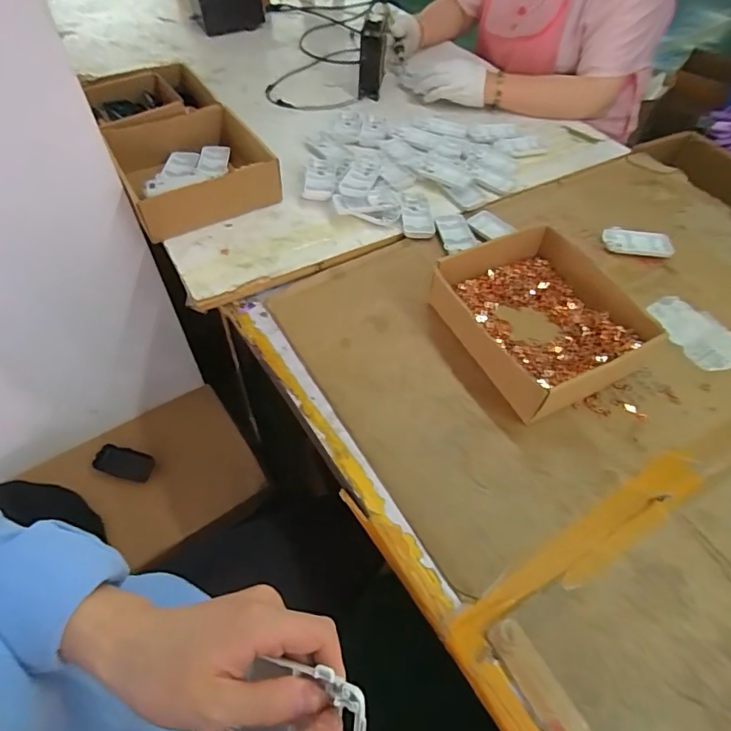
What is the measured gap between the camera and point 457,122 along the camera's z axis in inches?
34.53

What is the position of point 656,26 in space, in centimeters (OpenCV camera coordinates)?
(50.7, -59.0, 84.5)

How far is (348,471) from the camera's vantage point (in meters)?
0.506

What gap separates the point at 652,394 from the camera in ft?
1.833

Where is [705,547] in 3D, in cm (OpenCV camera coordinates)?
(31.6, 16.9, 45.7)

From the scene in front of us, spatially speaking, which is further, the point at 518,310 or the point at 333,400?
the point at 518,310

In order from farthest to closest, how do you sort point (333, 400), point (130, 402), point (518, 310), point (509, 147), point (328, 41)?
point (328, 41)
point (130, 402)
point (509, 147)
point (518, 310)
point (333, 400)

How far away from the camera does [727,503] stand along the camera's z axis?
0.482 m

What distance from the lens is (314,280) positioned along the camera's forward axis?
659 mm

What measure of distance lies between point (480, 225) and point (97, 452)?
2.590 ft

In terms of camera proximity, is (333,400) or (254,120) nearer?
(333,400)

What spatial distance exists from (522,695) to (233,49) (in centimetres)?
119.2

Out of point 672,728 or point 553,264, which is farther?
point 553,264

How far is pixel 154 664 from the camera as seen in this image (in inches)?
10.41

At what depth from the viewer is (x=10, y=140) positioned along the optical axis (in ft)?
1.832

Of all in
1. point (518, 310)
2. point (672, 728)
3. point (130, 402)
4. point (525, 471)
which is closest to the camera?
point (672, 728)

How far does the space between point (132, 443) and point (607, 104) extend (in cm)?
109.1

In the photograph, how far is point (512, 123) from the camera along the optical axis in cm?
86.1

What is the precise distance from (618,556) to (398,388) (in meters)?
0.268

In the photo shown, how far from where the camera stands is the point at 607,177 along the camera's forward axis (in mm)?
822

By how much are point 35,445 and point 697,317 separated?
105.5 centimetres

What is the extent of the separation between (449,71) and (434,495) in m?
0.769

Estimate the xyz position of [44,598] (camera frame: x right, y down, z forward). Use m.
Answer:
(-0.200, 0.145, 0.299)
